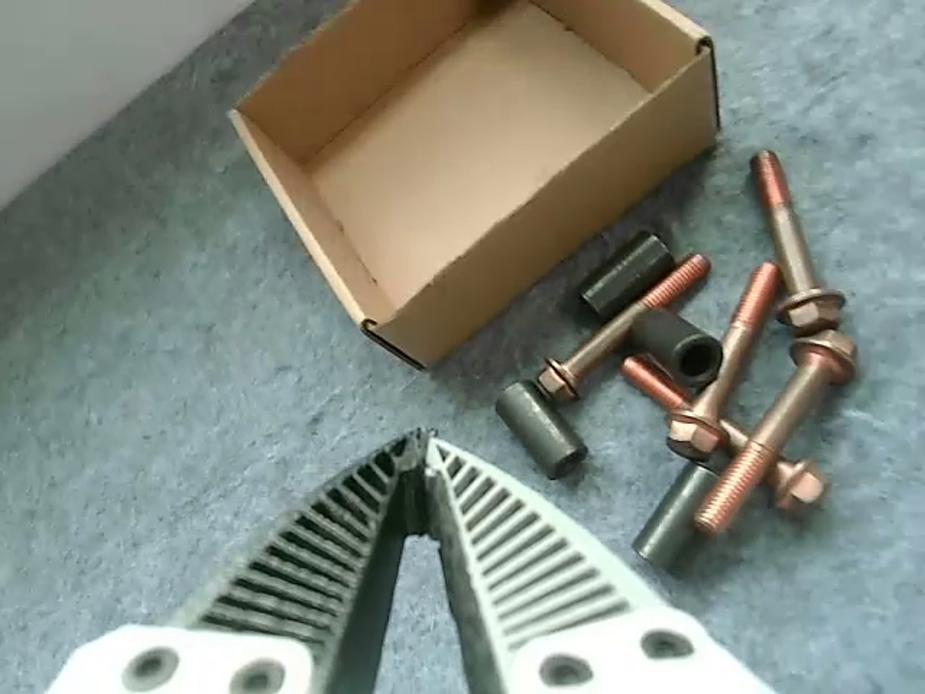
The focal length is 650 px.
Depth check: which is nearer the camera, the bolts at (773, 435) or the sleeves at (542, 428)? Answer: the bolts
Give me a length estimate for the sleeves at (542, 428). Answer: roughly 0.035 m
How broad is the sleeves at (542, 428)? Answer: roughly 0.017 m
What's the depth of the box at (564, 246) in this frame? Answer: roughly 0.255 m
